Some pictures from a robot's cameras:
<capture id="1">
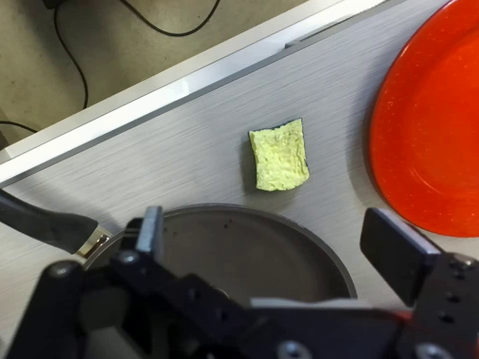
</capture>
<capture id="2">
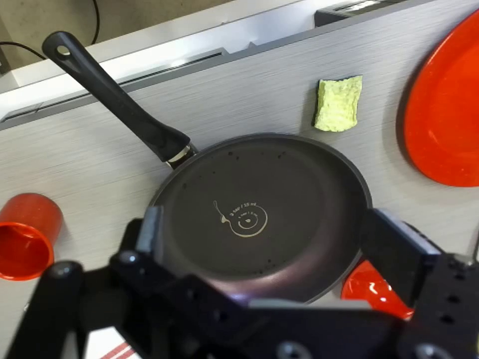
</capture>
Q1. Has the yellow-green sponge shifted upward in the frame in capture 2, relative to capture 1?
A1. Yes.

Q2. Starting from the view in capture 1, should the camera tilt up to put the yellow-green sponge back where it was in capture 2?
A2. No.

